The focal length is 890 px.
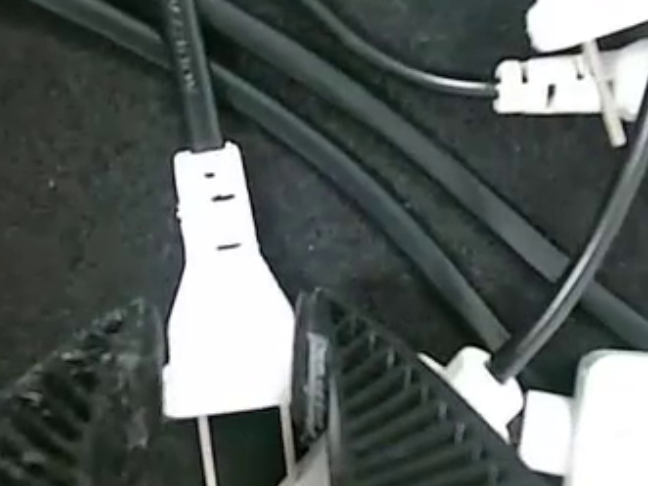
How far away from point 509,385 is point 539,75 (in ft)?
0.144

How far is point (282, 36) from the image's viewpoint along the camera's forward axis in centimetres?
12.3

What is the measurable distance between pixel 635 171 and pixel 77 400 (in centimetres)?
7.7

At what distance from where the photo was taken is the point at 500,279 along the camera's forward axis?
5.54 inches

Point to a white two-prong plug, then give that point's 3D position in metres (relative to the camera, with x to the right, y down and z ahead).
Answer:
[212, 273], at (-0.015, 0.004, 0.123)

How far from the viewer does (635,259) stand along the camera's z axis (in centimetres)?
14.3

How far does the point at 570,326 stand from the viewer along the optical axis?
0.145 metres

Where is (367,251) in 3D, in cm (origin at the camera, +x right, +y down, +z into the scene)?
(0.6, 0.1, 13.6)

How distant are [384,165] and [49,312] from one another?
0.055m

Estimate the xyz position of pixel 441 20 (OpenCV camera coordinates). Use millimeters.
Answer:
(17, -32, 128)

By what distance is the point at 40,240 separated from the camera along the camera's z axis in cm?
12.9

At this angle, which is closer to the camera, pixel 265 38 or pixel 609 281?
pixel 265 38

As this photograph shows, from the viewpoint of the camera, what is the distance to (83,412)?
0.104 m

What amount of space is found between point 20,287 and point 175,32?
46 mm

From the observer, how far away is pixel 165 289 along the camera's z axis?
134 millimetres

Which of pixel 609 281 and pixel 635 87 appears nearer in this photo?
pixel 635 87

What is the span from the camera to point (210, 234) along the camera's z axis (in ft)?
0.399
